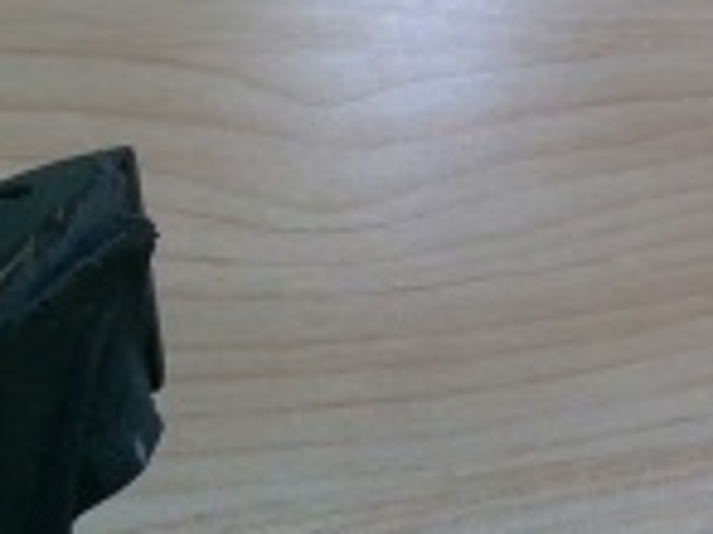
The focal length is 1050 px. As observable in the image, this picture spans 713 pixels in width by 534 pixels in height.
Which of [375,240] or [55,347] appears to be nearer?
[55,347]

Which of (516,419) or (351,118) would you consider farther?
(351,118)

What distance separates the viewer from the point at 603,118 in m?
0.190

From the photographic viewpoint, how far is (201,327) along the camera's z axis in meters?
0.148

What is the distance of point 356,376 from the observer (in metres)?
0.145

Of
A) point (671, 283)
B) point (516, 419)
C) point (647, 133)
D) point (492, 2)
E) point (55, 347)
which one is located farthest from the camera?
point (492, 2)

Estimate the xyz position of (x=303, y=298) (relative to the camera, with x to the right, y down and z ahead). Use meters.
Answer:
(-0.007, 0.004, 0.153)

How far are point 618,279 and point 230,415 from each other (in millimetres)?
64

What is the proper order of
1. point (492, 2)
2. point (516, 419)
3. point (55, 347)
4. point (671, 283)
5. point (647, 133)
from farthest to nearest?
point (492, 2), point (647, 133), point (671, 283), point (516, 419), point (55, 347)

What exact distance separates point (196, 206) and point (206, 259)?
1.1cm

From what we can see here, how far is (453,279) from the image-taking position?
159 millimetres

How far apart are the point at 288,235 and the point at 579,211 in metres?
0.048

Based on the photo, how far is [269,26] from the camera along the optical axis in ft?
0.637

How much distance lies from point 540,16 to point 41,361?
15.7 cm

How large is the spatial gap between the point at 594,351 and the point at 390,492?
0.039 metres

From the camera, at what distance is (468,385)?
5.76 inches

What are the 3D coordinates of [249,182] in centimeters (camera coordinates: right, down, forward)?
(-1.6, -1.3, 16.7)

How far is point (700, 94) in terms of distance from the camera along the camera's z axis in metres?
0.200

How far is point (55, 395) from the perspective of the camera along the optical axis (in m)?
0.078

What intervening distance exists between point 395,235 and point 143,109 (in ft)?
0.151

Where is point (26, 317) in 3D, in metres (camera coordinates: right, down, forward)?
(-0.021, 0.003, 0.074)

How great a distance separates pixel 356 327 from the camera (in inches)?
5.94

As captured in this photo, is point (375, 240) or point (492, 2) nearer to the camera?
point (375, 240)
